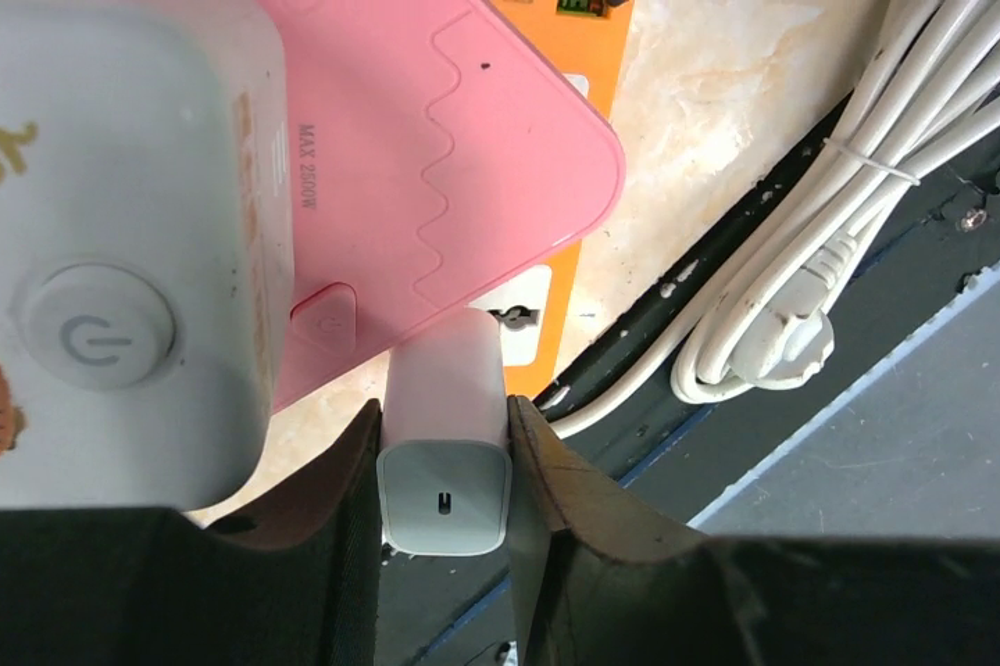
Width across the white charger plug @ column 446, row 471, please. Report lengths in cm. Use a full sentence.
The breadth of the white charger plug @ column 446, row 471 is about 2.5 cm.
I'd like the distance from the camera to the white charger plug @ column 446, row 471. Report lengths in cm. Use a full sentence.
The estimated depth of the white charger plug @ column 446, row 471 from the camera is 11.9 cm.
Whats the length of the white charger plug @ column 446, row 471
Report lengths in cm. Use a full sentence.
The physical length of the white charger plug @ column 446, row 471 comes to roughly 5.0 cm.
